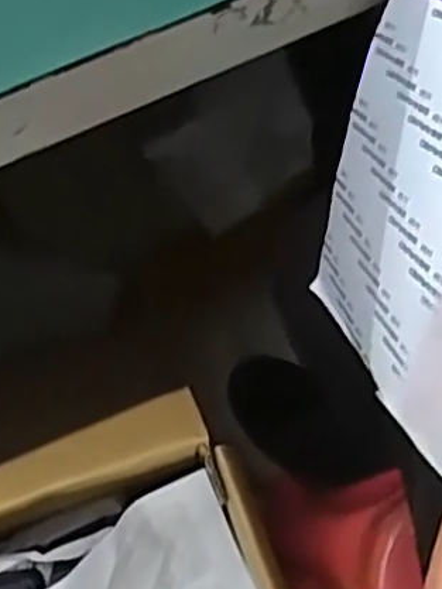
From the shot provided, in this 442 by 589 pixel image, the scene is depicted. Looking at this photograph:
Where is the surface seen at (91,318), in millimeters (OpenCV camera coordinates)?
(-169, 31, 1021)

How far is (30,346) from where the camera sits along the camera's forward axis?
1027 millimetres

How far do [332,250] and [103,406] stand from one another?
2.237ft

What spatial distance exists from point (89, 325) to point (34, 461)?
477mm

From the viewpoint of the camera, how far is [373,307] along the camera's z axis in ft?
1.228

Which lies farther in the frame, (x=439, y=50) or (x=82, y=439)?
(x=82, y=439)

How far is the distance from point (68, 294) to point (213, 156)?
0.883ft

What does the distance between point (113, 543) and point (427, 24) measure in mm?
383

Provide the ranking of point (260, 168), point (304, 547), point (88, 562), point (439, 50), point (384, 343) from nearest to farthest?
point (439, 50), point (384, 343), point (88, 562), point (304, 547), point (260, 168)

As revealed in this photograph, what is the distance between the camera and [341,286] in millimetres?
407

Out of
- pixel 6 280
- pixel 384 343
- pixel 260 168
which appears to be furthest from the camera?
pixel 260 168

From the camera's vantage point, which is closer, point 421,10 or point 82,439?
point 421,10

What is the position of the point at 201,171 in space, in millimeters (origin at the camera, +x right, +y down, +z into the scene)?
(-28, -172, 1091)

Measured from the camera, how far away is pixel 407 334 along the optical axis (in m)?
0.352

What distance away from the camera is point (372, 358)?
37.7cm

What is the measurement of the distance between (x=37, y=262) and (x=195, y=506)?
0.496 m

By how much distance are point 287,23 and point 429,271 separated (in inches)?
4.93

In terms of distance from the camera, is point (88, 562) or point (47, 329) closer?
point (88, 562)

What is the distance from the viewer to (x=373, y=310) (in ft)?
1.227

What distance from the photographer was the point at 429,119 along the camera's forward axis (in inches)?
13.25

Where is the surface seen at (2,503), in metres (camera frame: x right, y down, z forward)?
(-0.151, 0.143, 0.544)

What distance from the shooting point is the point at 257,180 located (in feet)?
3.625

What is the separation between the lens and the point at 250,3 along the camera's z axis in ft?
1.040
